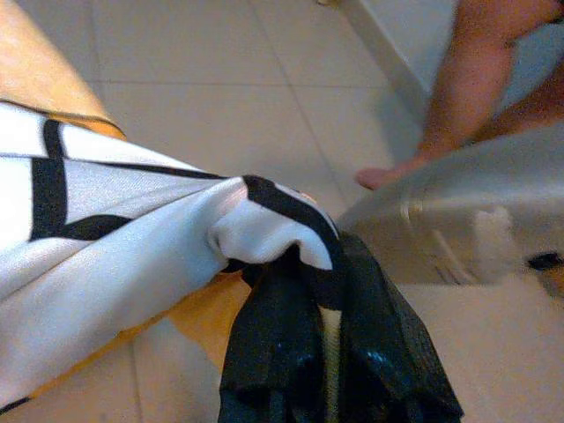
- depth to point [63, 222] (centimeters): 7.6
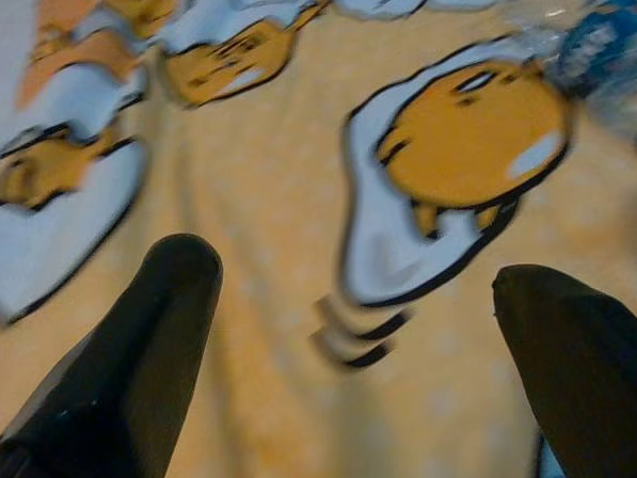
- depth to point [301, 223] (centimeters): 24.8
